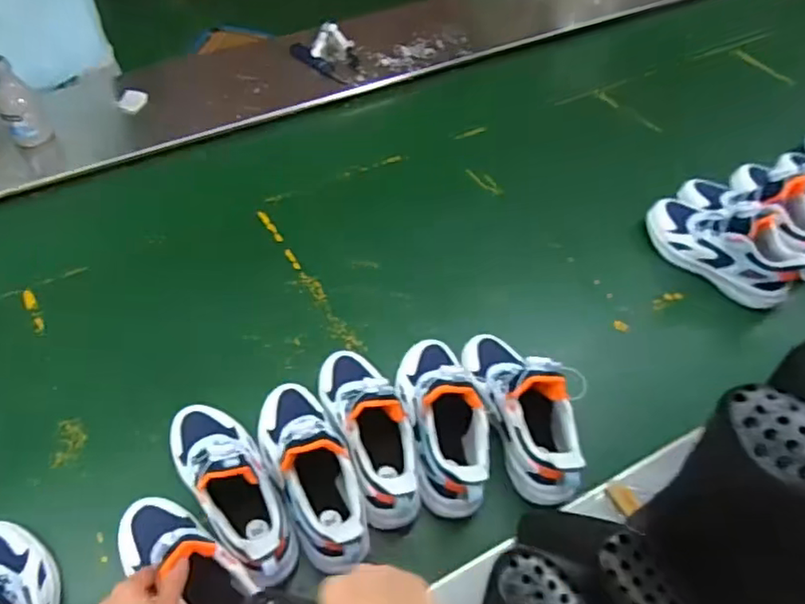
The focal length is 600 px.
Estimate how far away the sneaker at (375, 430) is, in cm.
67.5
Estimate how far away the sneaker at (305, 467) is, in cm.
64.8
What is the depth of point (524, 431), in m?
0.659
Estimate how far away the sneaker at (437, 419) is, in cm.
68.9
